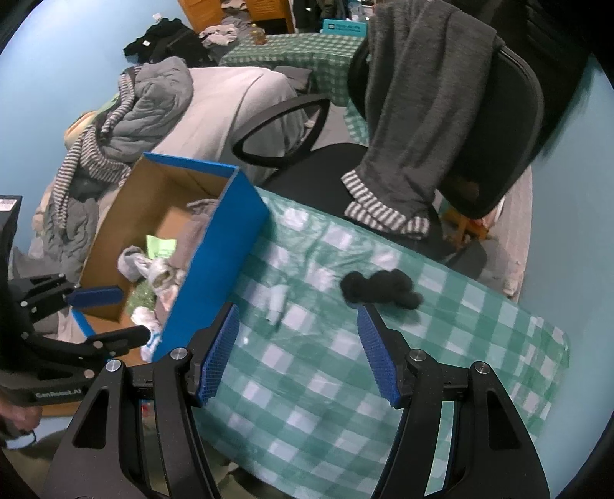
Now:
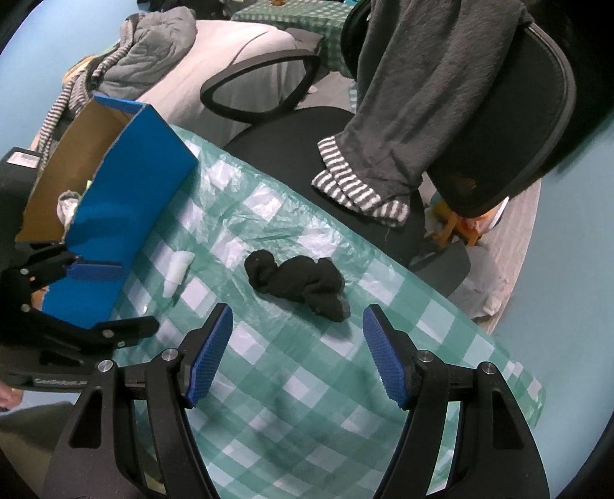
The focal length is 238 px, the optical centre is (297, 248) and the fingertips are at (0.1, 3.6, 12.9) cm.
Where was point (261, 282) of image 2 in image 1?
[357, 295]
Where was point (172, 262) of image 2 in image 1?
[274, 295]
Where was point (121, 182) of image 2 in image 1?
[222, 236]
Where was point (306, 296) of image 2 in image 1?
[393, 295]
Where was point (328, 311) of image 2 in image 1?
[410, 302]
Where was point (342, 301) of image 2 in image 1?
[417, 294]
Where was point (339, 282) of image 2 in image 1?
[410, 283]
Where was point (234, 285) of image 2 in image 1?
[329, 303]
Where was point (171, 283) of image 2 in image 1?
[276, 312]
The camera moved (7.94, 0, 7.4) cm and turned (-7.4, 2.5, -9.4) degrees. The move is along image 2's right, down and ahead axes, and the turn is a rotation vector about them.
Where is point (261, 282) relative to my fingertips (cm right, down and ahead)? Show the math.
Match in image 1: (357, 295)
Lens distortion: small
With the camera's turn undone = (357, 295) rotated by (7.4, -2.5, 9.4) degrees = (339, 272)
Shift in x = 339 - 261 = 78 px
Pixels from centre = 339 - 297 = 42 px
Depth = (focal length · move right - pixels from centre · move ahead) / shift = (238 · 7.94 - 42 · 7.4) / 78 = (1889.72 - 310.8) / 78 = 1578.92 / 78 = 20.2 cm
Right of the camera = (x - centre x) · depth / focal length = (261 - 297) · 20.2 / 238 = -3.1 cm
Down from the camera = (y - centre y) · depth / focal length = (282 - 248) · 20.2 / 238 = 2.9 cm
Offset = (right, down, depth) - fingertips = (-3.1, 2.9, 20.2) - (0.1, 3.6, 12.9) = (-3.2, -0.7, 7.3) cm
Between the fingers? no
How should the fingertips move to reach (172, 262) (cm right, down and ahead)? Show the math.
Match in image 1: (274, 295)
Lens distortion: too large to triangulate
Depth ≈ 22.0 cm
Right of the camera ≈ -12.8 cm
Down from the camera ≈ 1.4 cm
Offset = (right, down, depth) - fingertips = (-12.8, 1.4, 22.0) - (0.1, 3.6, 12.9) = (-12.9, -2.2, 9.1) cm
Between the fingers? no
